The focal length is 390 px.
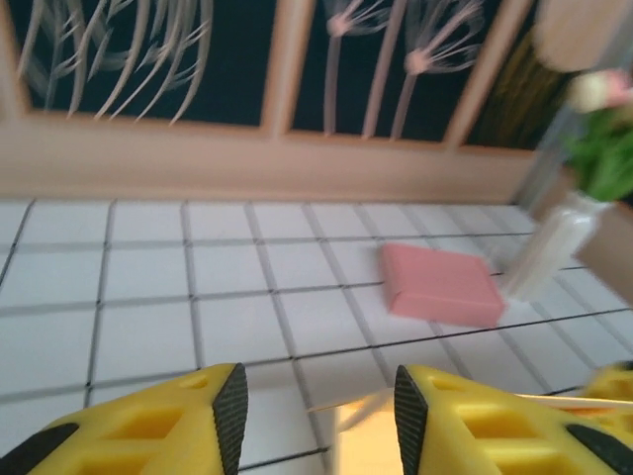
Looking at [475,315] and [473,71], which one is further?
[473,71]

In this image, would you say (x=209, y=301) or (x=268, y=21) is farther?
(x=268, y=21)

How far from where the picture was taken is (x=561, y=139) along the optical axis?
0.794m

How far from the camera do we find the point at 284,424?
0.372 m

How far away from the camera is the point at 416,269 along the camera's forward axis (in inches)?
21.04

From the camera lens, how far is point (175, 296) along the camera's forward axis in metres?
0.463

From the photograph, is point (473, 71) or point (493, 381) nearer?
point (493, 381)

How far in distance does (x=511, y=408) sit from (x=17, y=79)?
0.615 m

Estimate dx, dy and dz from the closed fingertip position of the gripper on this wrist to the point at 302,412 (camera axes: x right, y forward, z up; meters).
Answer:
(-0.014, 0.292, -0.136)

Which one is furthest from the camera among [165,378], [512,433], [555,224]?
[555,224]

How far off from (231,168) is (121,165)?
0.539 ft

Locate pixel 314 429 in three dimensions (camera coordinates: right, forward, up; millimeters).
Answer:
(-1, 374, -183)

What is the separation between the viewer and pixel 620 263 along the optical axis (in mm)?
706

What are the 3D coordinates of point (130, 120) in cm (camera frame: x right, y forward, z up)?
(-25.9, 54.5, 16.8)

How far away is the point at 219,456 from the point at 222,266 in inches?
18.01

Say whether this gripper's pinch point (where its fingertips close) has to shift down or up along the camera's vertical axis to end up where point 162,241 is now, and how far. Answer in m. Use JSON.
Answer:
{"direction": "up", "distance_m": 0.031}

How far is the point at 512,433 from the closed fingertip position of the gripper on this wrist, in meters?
0.042

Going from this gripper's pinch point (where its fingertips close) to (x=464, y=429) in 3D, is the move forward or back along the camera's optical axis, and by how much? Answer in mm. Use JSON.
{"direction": "back", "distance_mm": 32}

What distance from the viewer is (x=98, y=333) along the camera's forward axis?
0.403 metres

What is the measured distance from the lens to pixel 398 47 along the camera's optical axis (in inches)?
23.45

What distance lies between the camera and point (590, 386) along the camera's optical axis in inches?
9.59

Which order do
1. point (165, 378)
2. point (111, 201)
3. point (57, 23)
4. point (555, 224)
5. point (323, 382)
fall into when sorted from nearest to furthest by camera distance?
1. point (165, 378)
2. point (323, 382)
3. point (57, 23)
4. point (555, 224)
5. point (111, 201)

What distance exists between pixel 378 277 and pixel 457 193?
1.211ft

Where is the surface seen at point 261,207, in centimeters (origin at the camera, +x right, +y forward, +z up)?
(-8.7, 64.4, 5.3)

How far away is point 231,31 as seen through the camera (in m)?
0.515

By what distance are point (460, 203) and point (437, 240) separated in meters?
0.197

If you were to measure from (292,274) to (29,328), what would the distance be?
0.978 feet
